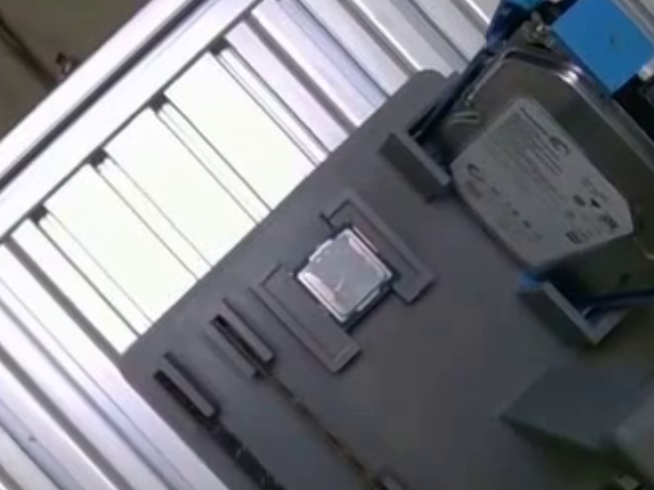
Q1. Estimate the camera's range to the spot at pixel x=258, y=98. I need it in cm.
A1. 38.7

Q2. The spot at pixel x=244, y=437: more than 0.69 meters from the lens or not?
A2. no

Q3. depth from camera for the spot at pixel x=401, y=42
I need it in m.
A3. 0.395

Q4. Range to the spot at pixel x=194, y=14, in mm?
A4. 390

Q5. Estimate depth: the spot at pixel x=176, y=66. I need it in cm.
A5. 38.5

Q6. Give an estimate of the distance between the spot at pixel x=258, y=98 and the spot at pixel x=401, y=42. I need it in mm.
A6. 74

